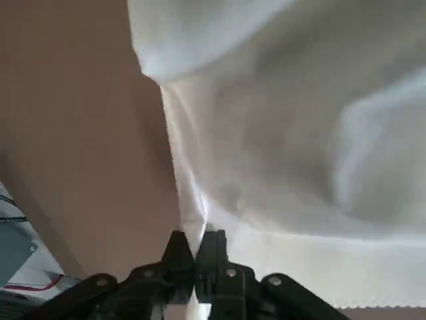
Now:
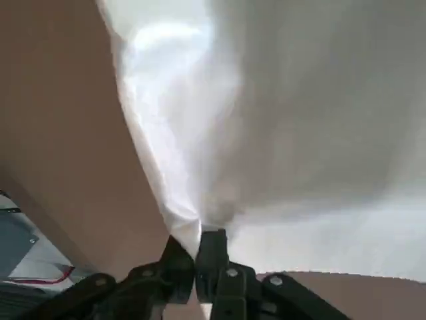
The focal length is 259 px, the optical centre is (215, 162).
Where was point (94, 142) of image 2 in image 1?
[111, 167]
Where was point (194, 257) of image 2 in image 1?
moved
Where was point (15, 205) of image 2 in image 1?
[21, 213]
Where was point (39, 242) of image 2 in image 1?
[38, 250]
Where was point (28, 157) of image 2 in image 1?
[47, 174]
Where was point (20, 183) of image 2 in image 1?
[32, 195]
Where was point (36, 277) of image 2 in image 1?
[24, 284]
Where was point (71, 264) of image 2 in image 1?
[63, 272]
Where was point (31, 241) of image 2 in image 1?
[31, 248]
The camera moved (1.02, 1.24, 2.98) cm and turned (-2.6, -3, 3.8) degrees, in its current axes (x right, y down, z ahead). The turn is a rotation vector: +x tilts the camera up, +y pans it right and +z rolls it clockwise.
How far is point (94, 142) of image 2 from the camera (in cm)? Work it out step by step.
In image 1: (111, 167)
Lens distortion: small
With the camera's turn undone = (111, 167) rotated by (2.6, 3, -3.8) degrees = (127, 162)
Parallax in x = 127 - 94 = 33 px
Pixels from centre = 127 - 215 = -88 px
Depth = (focal length * move right - pixels from centre * move ahead) / parallax = (259 * 1.02 - (-88) * 2.98) / 33 = (264.18 - (-262.24)) / 33 = 526.42 / 33 = 16.0 cm
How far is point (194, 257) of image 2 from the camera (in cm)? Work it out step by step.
In image 1: it moved, so can't triangulate
Depth by eye ~ 11.8 cm
